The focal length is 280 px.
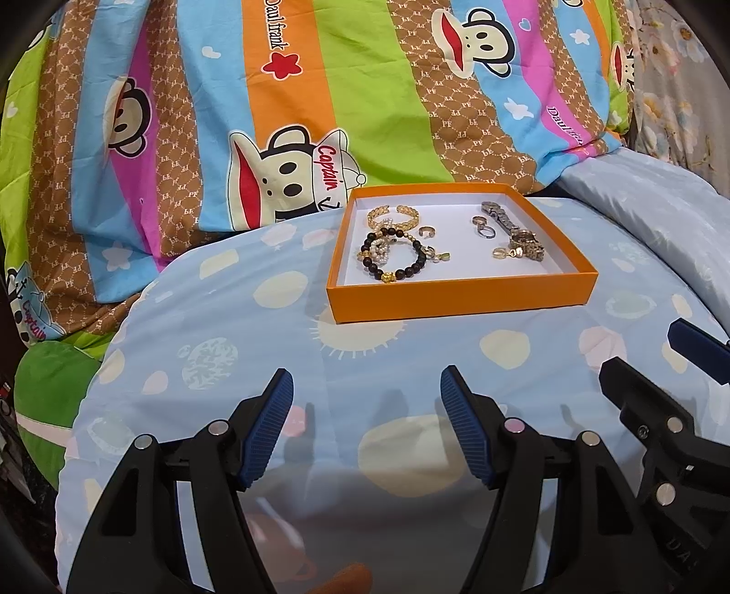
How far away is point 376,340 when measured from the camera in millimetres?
184

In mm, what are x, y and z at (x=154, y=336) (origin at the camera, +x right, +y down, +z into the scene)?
(-201, 38, 212)

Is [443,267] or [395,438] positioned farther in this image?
[443,267]

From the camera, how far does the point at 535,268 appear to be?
221 millimetres

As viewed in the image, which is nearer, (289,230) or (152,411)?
(152,411)

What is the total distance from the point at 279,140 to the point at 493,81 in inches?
16.92

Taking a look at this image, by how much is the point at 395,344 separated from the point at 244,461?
129 mm

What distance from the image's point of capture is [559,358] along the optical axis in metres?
0.15

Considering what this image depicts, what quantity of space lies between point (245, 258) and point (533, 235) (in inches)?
11.91

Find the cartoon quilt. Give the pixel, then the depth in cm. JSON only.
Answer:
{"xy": [365, 101], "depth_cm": 37.1}

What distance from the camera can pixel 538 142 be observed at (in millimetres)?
370

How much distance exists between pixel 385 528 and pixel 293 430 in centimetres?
7.4

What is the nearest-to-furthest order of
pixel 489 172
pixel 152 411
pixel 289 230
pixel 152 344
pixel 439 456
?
pixel 439 456, pixel 152 411, pixel 152 344, pixel 289 230, pixel 489 172

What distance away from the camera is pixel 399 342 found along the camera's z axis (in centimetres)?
17.9

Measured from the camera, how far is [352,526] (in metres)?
0.10

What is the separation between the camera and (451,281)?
0.17 meters

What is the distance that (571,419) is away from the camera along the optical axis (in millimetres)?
114

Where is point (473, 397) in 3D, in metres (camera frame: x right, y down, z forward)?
(0.038, 0.035, 0.088)

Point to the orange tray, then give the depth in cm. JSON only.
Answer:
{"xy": [461, 299], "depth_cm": 18.0}
